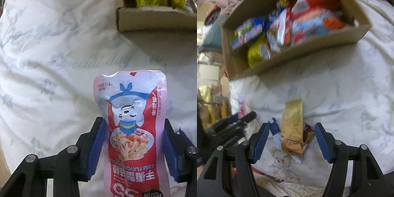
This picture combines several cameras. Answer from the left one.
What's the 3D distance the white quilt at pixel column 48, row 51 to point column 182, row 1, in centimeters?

17.8 cm

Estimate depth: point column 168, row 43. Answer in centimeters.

16.0 cm

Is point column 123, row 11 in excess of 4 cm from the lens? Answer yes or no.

yes

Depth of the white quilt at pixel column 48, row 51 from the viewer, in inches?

7.3 in

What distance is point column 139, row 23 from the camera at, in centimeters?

12.5 cm

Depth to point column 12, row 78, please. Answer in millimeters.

195 mm

